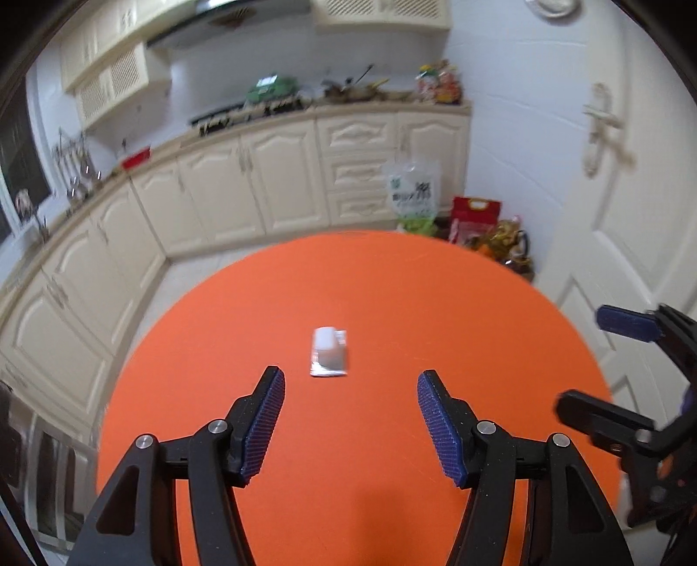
From the viewpoint of this photo, the surface at (193, 239) is 1.57 meters away.
In camera coordinates, the surface at (152, 344) has a depth of 0.34 meters.
The surface at (403, 64) and the surface at (152, 344) sit about 1.96 meters from each other.
In the comparison between the surface at (436, 163) and the surface at (161, 423), the closer to the camera is the surface at (161, 423).
The Euclidean distance from the surface at (161, 423) to the surface at (360, 74) measures 1.96 meters.
